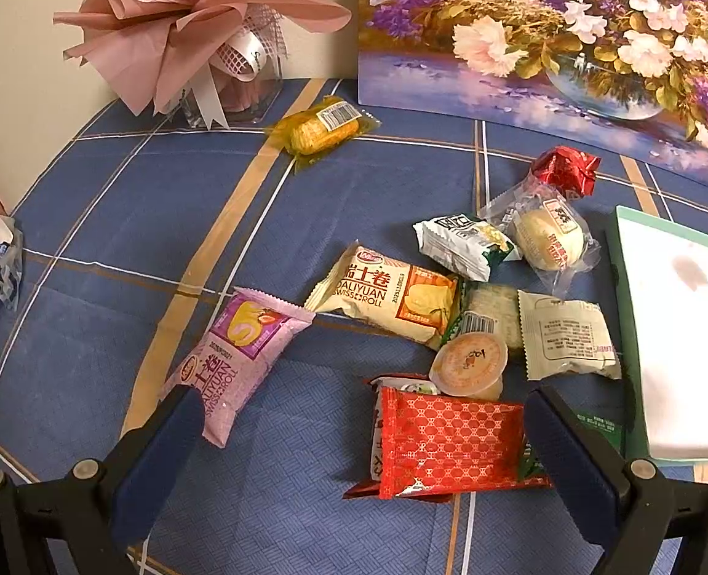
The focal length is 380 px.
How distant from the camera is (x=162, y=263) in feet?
1.013

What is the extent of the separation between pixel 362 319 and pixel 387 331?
2.0cm

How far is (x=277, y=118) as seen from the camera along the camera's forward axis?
0.432 metres

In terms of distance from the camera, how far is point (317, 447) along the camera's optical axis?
22.0 cm

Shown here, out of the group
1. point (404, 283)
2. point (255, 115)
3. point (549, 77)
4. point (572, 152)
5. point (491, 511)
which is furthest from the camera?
point (255, 115)

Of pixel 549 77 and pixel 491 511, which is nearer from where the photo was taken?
pixel 491 511

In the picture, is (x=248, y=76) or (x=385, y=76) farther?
(x=385, y=76)

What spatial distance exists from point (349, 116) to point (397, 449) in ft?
1.049

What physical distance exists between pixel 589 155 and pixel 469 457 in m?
0.304

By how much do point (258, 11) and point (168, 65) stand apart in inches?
4.22

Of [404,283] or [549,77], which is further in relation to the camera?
[549,77]

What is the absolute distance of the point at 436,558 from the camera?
0.176m

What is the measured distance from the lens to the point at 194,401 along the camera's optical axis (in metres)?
0.099

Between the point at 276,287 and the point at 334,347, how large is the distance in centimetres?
6.9

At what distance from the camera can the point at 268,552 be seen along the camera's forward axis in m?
0.181

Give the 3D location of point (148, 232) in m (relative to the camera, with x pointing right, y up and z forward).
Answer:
(-0.204, 0.053, 0.332)

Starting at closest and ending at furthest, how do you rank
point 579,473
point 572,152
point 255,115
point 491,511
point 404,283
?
1. point 579,473
2. point 491,511
3. point 404,283
4. point 572,152
5. point 255,115

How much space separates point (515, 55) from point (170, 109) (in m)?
0.399

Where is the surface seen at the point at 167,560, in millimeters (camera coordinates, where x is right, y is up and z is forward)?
(-121, -176, 173)

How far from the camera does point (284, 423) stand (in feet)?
0.751

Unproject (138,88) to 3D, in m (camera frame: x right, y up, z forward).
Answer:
(-0.221, 0.201, 0.299)

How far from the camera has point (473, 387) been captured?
0.199 metres

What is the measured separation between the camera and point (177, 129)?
1.447 feet
